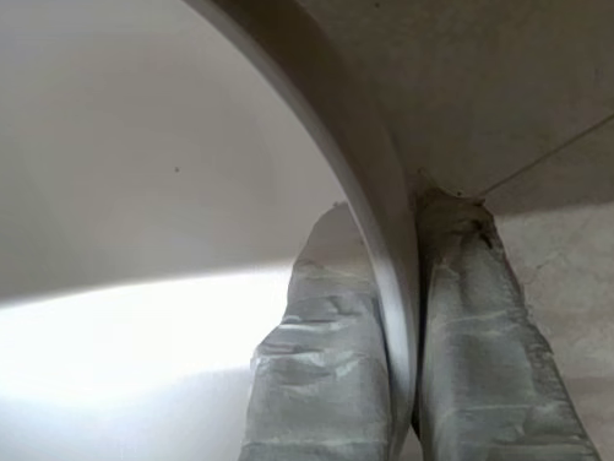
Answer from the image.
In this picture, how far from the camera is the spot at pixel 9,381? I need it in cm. about 16.1 cm
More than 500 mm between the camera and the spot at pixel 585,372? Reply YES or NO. YES
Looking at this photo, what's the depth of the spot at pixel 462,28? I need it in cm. about 59.8 cm
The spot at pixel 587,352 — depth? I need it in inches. about 26.7 in
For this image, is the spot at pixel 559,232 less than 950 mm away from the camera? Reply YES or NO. YES
